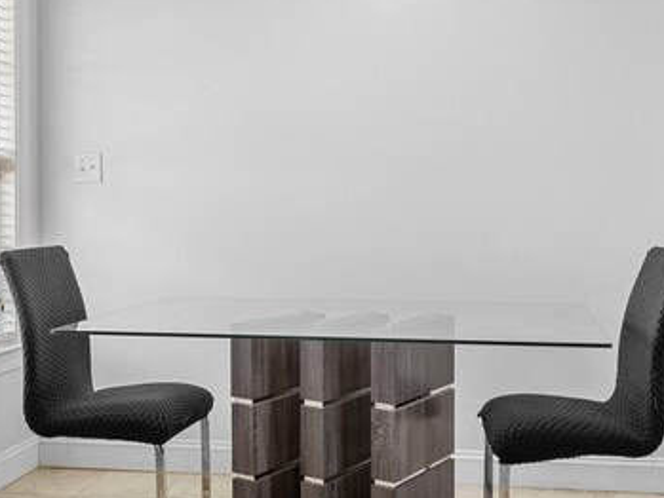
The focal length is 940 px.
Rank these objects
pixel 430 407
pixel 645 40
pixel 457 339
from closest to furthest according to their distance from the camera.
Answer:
pixel 457 339 < pixel 430 407 < pixel 645 40

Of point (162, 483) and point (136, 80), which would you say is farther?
point (136, 80)

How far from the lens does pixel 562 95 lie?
350cm

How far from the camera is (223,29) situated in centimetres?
372

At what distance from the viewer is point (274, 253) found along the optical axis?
12.3 feet

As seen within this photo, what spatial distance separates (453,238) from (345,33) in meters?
0.90

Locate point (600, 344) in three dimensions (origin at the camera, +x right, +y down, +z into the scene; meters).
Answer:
(0.68, 0.24, 2.36)

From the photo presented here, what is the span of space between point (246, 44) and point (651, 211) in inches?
66.2

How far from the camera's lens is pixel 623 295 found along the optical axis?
3.50 m

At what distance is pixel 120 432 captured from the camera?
9.42 feet

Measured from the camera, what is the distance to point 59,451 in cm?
393

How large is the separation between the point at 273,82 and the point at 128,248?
0.89m

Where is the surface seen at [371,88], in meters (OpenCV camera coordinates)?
(0.16, -0.62, 3.63)

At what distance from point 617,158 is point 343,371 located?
4.57ft

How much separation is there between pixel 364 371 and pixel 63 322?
1.01 metres

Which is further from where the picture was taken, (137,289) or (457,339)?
(137,289)

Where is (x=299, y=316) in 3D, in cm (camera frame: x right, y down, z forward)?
(-10, 21, 293)

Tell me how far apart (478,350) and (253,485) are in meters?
1.12

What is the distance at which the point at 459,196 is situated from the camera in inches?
141

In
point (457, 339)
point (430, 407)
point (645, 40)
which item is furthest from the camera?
point (645, 40)

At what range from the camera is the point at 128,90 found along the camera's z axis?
382cm

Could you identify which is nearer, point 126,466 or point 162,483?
point 162,483

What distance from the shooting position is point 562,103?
3.50m
